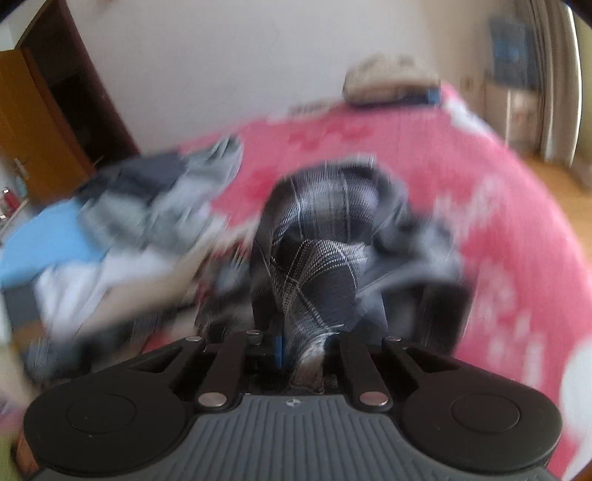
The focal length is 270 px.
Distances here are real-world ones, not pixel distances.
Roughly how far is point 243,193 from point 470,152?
37.9 centimetres

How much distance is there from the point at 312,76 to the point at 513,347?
1.437m

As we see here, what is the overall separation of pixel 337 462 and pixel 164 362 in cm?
6.0

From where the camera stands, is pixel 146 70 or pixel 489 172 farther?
pixel 146 70

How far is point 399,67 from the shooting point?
49.7 centimetres

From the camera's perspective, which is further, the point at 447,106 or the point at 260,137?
the point at 260,137

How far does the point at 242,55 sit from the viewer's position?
3.763 ft

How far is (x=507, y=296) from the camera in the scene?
205 millimetres

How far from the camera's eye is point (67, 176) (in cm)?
156.5

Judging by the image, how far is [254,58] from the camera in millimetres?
1157

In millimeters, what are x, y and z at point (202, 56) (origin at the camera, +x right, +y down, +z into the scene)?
(-494, -1068, 1150)

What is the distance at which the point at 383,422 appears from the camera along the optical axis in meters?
0.050

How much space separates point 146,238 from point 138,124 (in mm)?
1632

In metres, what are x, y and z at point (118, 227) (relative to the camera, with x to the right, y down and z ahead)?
(-0.256, -0.042, 0.346)

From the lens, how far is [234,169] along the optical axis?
513 millimetres

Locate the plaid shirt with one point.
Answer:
[325,229]

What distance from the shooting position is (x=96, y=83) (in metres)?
1.242

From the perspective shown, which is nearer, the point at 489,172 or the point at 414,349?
the point at 414,349
